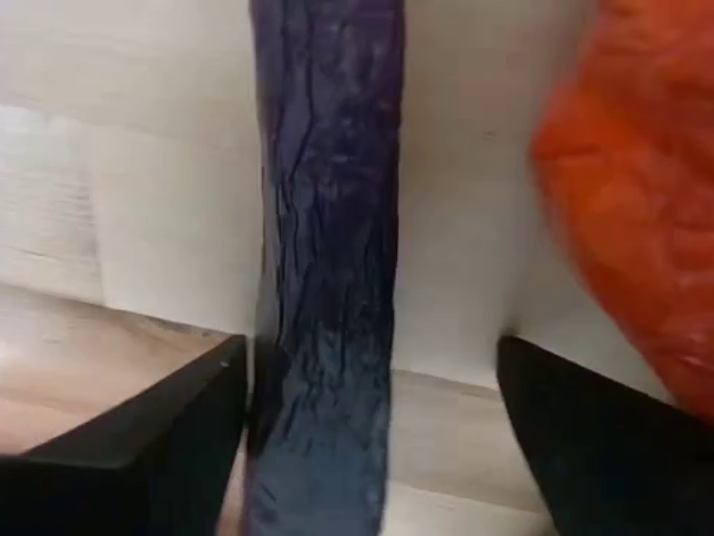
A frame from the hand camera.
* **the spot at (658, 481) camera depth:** 6.4 cm
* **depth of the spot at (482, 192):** 9.3 cm
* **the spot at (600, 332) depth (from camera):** 10.7 cm
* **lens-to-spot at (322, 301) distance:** 8.7 cm
